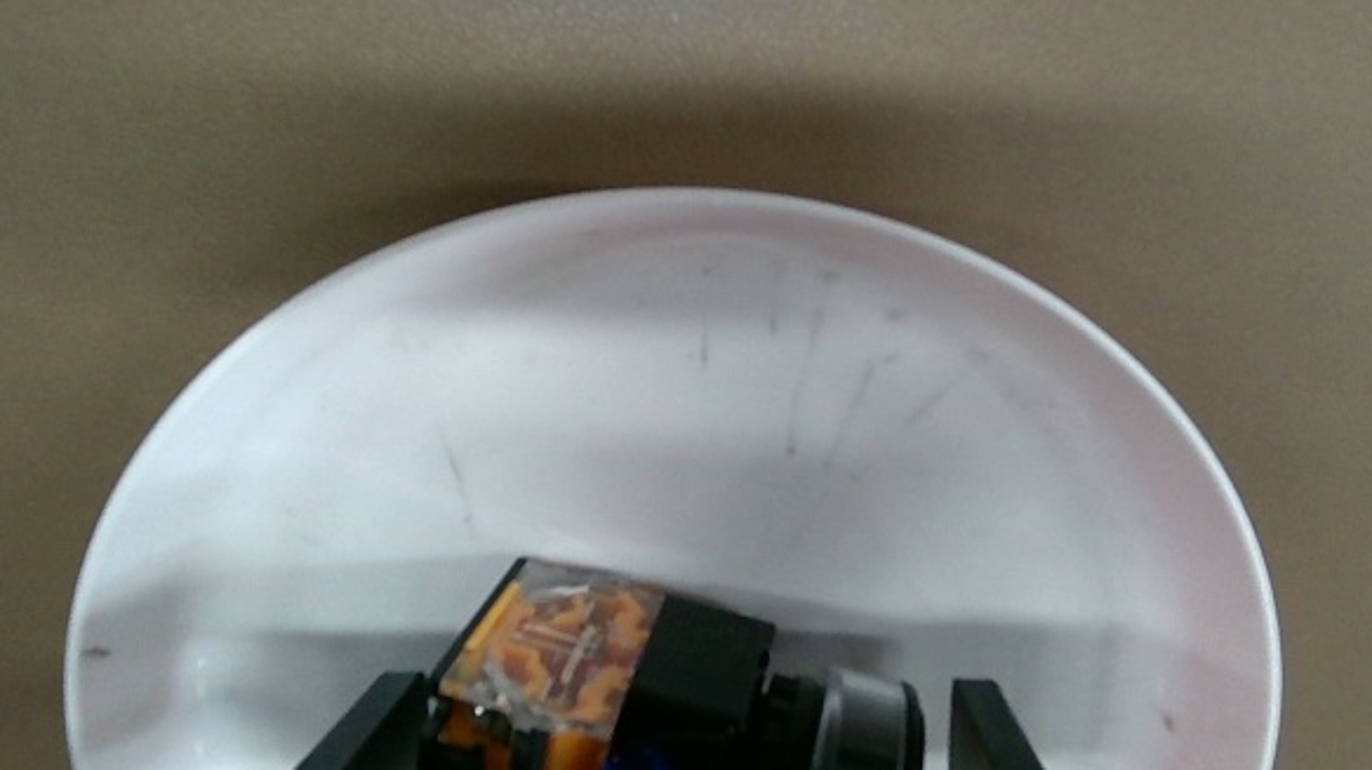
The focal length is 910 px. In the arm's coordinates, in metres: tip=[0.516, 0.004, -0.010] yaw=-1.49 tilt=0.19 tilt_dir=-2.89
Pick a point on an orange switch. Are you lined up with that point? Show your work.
Orange switch: pixel (657, 733)
Going straight down, the gripper lands at: (698, 703)
Offset right in the image ≈ -0.004 m
Offset up in the image ≈ 0.024 m, after correcting for the viewing angle (in raw pixels, the point is below the landing spot)
Image right, in the arm's axes = (cos(yaw), sin(yaw)) = (cos(-1.49), sin(-1.49)) = (0.081, -0.997)
Image up, in the arm's axes = (-sin(yaw), cos(yaw)) = (0.997, 0.081)
Move = offset right × image right + offset up × image up = -0.004 × (0.081, -0.997) + 0.024 × (0.997, 0.081) = (0.024, 0.006) m
Target = tip + move = (0.516, 0.004) + (0.024, 0.006) = (0.540, 0.010) m
Distance to move = √(0.024² + 0.006²) = 0.025 m
Lined up (within 0.02 m)? 0.025 ≥ 0.02, so no
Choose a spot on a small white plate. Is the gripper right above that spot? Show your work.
Small white plate: pixel (707, 368)
Going straight down, the gripper lands at: (698, 703)
Offset right in the image ≈ 0.003 m
Offset up in the image ≈ 0.066 m
Image right, in the arm's axes = (cos(yaw), sin(yaw)) = (cos(-1.49), sin(-1.49)) = (0.081, -0.997)
Image up, in the arm's axes = (-sin(yaw), cos(yaw)) = (0.997, 0.081)
Move = offset right × image right + offset up × image up = 0.003 × (0.081, -0.997) + 0.066 × (0.997, 0.081) = (0.066, 0.002) m
Target = tip + move = (0.516, 0.004) + (0.066, 0.002) = (0.582, 0.006) m
Distance to move = √(0.066² + 0.002²) = 0.066 m
Lined up (within 0.02 m)? 0.066 ≥ 0.02, so no
